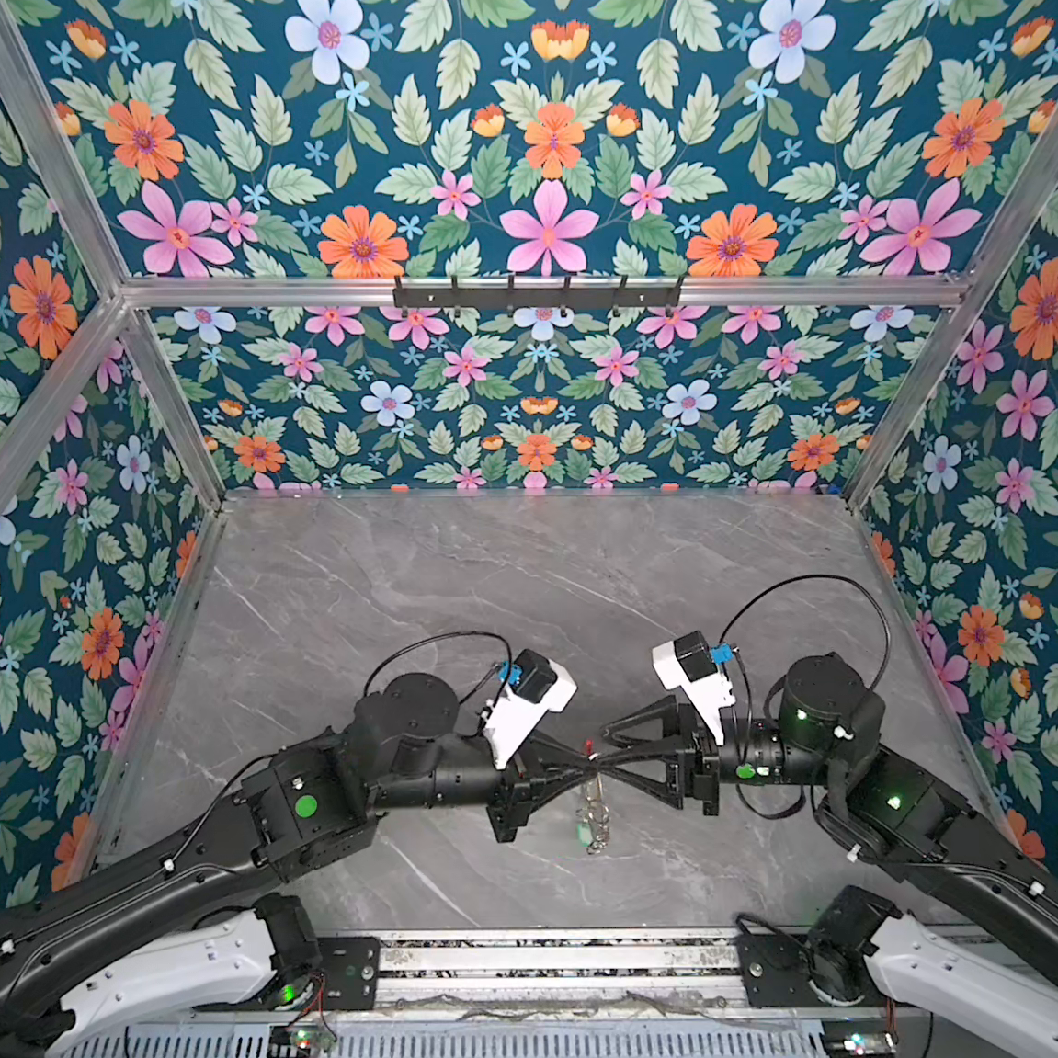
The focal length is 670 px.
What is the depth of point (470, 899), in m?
0.81
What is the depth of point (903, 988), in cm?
61.4
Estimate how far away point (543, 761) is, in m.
0.56
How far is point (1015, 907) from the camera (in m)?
0.47
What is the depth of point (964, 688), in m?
1.00
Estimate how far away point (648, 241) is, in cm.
91.3
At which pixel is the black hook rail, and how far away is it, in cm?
(566, 296), 93.3 cm
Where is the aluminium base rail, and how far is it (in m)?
(665, 968), 0.768 m
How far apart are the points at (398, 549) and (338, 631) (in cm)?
18.1
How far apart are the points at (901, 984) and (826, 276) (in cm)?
86.2
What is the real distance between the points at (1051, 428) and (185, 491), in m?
1.29
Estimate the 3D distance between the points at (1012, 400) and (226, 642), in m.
1.17
